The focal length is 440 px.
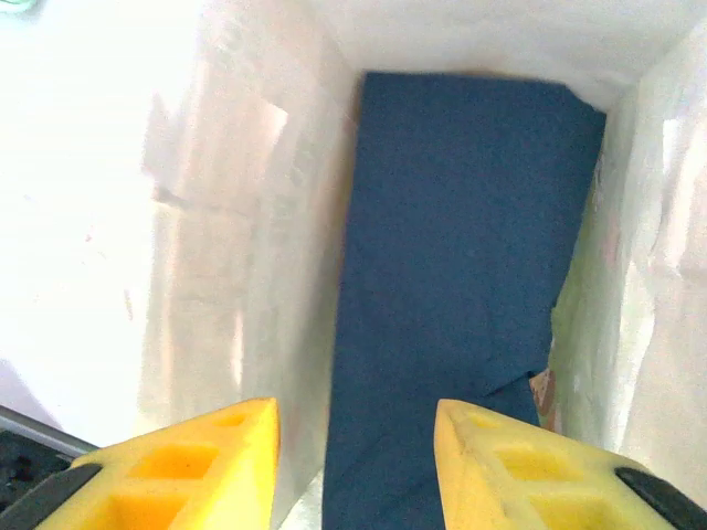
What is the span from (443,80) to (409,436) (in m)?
0.139

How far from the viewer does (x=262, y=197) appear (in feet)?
0.462

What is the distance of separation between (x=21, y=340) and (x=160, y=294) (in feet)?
1.459

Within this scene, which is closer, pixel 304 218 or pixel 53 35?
pixel 304 218

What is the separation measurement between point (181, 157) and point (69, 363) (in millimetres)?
415

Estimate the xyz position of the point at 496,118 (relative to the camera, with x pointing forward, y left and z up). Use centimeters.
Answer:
(17.2, -5.8, 5.8)

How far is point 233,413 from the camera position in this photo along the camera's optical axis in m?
0.083

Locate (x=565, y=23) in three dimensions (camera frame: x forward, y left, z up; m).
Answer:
(0.123, -0.061, 0.069)

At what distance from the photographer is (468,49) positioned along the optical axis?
149mm

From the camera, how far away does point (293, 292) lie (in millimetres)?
179

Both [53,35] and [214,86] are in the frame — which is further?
[53,35]

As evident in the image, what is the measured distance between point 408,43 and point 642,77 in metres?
0.081

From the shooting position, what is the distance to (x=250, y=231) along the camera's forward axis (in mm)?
139

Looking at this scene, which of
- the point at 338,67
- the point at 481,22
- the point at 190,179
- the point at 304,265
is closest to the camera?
the point at 190,179

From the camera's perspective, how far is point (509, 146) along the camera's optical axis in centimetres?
17.2

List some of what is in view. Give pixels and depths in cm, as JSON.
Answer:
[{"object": "dark blue napkin", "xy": [453, 244], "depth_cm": 17.0}]

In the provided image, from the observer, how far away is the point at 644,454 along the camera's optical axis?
10.9 centimetres

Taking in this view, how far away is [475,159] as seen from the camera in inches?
6.79
